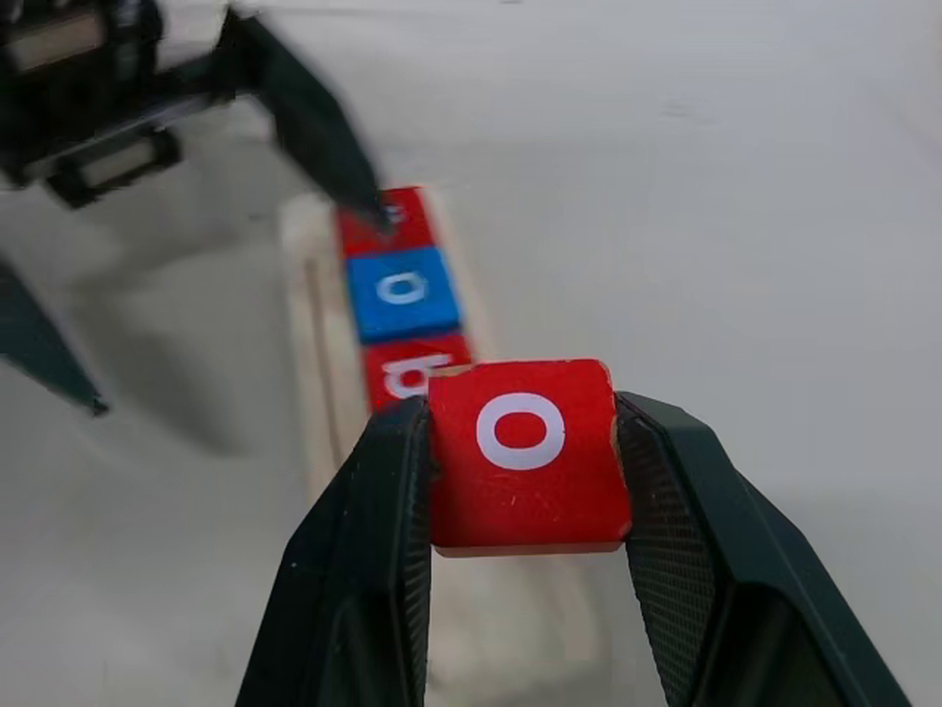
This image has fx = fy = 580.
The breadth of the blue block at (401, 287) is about 3.1 cm.
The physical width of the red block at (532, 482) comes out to 2.8 cm.
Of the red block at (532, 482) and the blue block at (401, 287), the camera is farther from the blue block.
